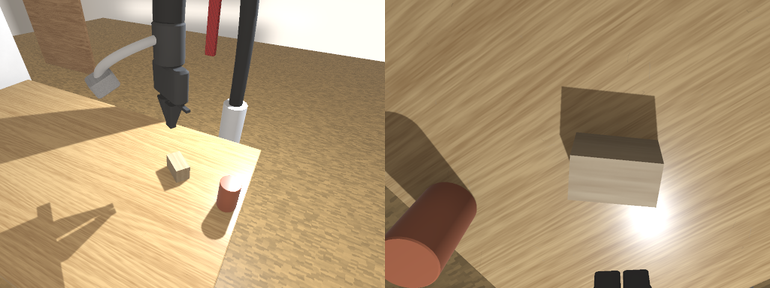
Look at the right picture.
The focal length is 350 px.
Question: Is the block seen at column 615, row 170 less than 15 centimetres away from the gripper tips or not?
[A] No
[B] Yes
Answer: B

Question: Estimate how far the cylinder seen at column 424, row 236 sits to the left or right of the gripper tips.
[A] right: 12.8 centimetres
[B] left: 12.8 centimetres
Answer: B

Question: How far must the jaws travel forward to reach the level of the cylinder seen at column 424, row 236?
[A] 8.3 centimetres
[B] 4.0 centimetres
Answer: A

